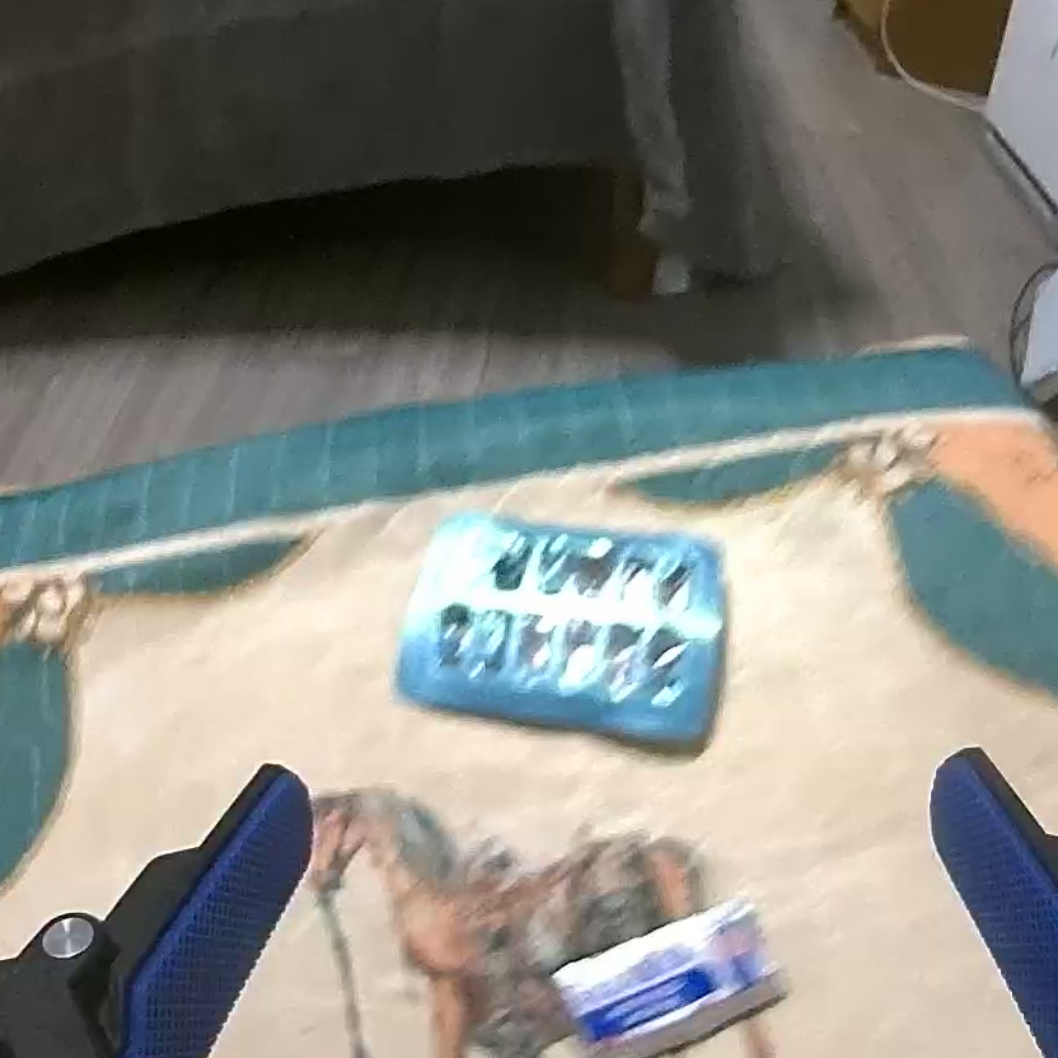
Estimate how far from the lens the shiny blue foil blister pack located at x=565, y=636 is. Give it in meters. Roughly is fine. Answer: About 0.24 m.
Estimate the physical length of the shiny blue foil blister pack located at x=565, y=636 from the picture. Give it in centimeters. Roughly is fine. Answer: About 10 cm.
